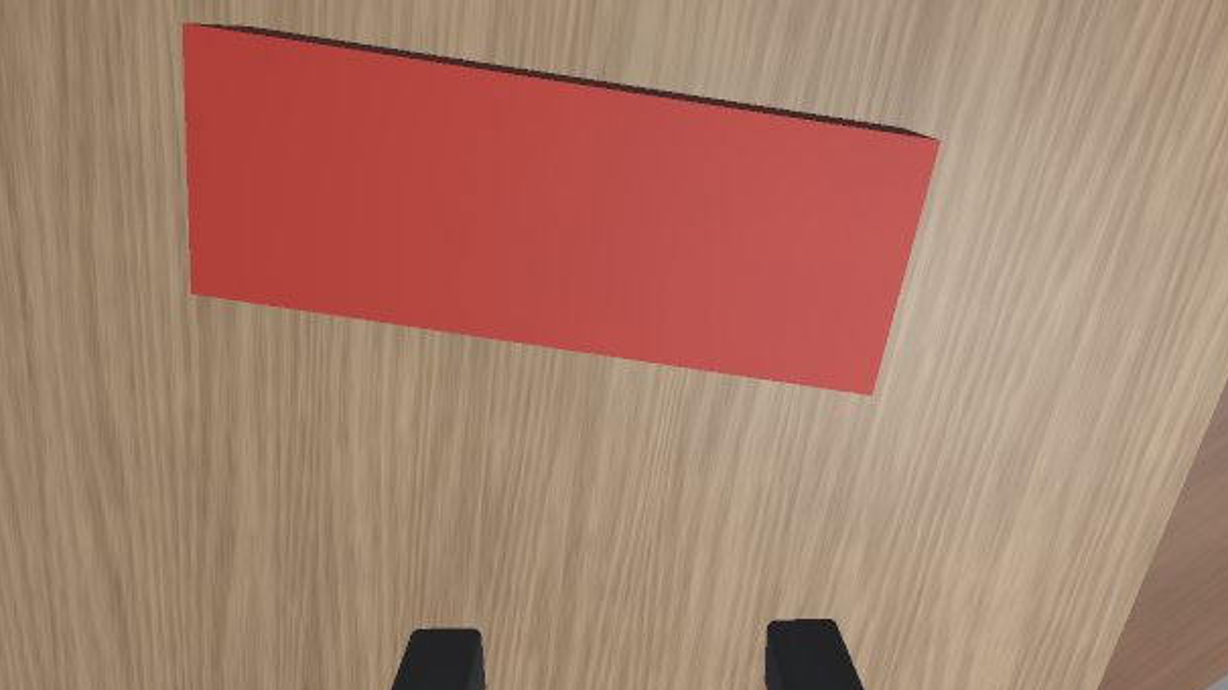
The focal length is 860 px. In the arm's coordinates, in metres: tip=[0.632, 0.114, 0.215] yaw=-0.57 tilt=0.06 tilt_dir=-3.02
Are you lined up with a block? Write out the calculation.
Block: pixel (547, 208)
Where the gripper would land: (641, 328)
Error right in the image ≈ -0.018 m
Error up in the image ≈ 0.035 m
Image right, in the arm's axes = (cos(yaw), sin(yaw)) = (cos(-0.57), sin(-0.57)) = (0.842, -0.540)
Image up, in the arm's axes = (-sin(yaw), cos(yaw)) = (0.540, 0.842)
Move = error right × image right + error up × image up = -0.018 × (0.842, -0.540) + 0.035 × (0.540, 0.842) = (0.004, 0.039) m
Goal = tip + move = (0.632, 0.114) + (0.004, 0.039) = (0.636, 0.153) m
Distance to move = √(0.004² + 0.039²) = 0.039 m
Lined up (within 0.02 m)? 0.039 ≥ 0.02, so no
